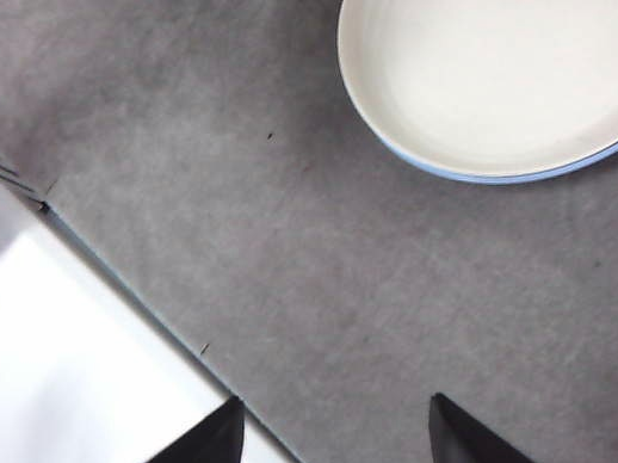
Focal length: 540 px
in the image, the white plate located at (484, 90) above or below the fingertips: above
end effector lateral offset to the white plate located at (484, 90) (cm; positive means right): +9.0
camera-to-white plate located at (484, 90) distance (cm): 32.3
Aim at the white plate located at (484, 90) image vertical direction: up
